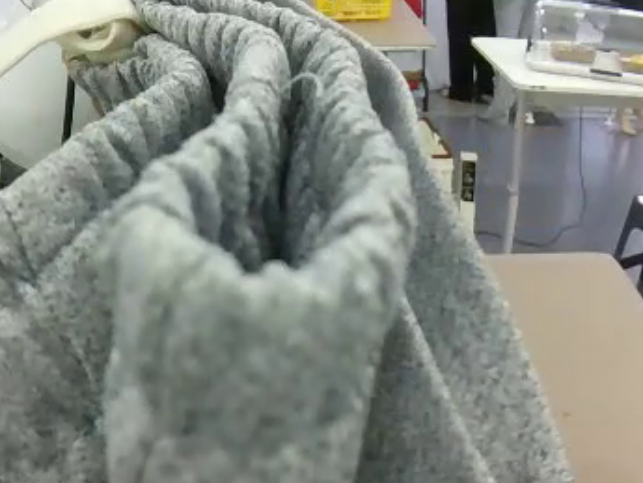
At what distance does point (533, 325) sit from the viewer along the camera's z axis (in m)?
0.758

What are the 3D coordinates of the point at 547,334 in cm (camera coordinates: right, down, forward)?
(26.0, 10.4, 73.9)

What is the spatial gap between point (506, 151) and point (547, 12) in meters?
1.905

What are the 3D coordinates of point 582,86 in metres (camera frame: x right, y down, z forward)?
(0.700, -0.411, 1.679)

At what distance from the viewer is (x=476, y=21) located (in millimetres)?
3996

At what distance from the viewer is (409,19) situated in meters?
2.552

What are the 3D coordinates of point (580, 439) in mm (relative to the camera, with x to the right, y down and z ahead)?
(250, 184, 593)

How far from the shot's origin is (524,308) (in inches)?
31.00

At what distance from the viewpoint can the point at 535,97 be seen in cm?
169.3

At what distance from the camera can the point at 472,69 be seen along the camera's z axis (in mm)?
4267

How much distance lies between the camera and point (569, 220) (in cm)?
290.1

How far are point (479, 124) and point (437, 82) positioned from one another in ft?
1.959

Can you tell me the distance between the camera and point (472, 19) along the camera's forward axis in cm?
400.4

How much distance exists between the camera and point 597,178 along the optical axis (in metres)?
3.323
